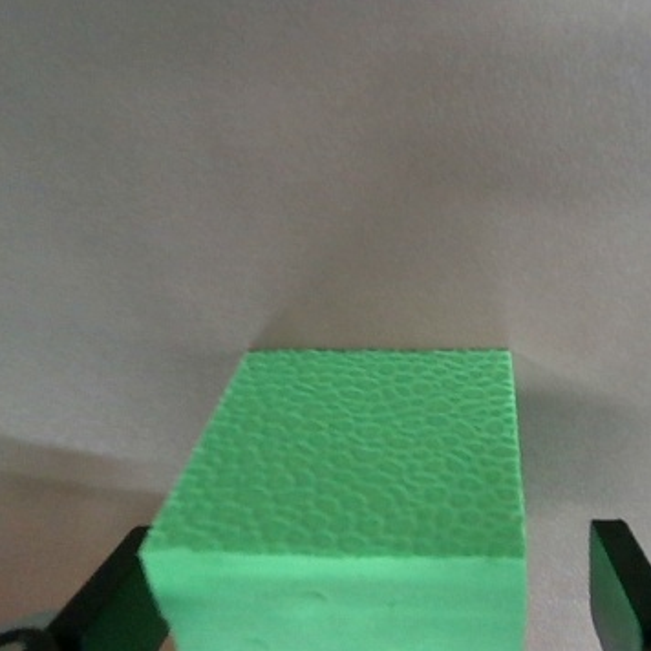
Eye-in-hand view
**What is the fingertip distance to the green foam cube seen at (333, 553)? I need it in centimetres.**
6.5 cm

